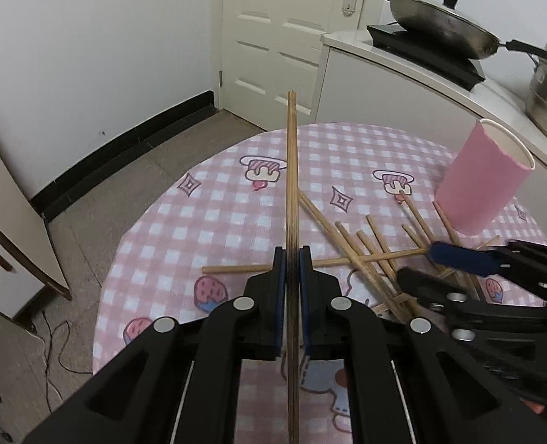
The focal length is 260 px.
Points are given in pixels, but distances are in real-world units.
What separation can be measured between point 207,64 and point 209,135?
48.1 cm

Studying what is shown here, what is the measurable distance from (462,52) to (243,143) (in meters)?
0.546

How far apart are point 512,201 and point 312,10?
1.036 metres

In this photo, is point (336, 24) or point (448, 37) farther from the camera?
point (336, 24)

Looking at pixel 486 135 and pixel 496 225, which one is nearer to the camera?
pixel 486 135

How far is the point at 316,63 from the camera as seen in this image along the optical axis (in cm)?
97.4

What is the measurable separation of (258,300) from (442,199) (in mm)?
251

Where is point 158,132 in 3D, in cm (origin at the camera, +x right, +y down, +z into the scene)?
(-72.3, -52.7, 140.9)

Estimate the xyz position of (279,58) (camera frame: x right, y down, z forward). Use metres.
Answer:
(0.019, -0.797, 1.076)

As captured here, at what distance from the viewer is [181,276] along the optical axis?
0.193 meters

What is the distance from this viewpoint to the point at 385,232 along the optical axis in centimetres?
22.9

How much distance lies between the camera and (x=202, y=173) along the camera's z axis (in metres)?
0.260

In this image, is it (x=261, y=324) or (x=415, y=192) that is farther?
(x=415, y=192)

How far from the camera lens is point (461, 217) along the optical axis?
221mm

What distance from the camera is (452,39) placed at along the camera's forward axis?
346 mm

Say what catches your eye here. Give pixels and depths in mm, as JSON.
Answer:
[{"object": "pink cup", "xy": [484, 183], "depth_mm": 181}, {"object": "wok", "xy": [440, 23], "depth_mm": 330}, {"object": "white door", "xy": [286, 30], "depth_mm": 939}]

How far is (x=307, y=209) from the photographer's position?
0.240 m

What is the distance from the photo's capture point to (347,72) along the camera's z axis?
0.459m
